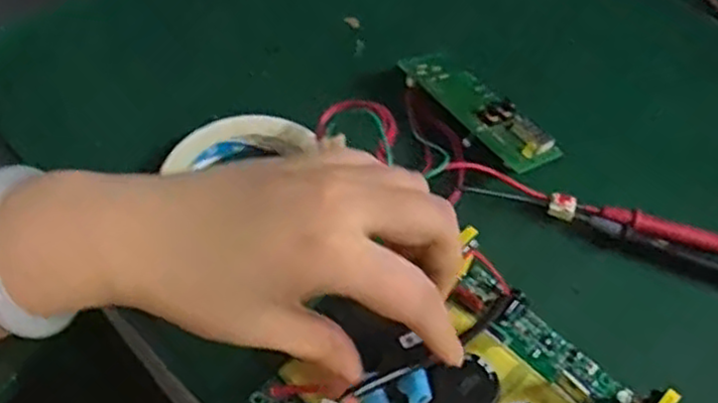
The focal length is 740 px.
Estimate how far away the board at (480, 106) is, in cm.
45.4
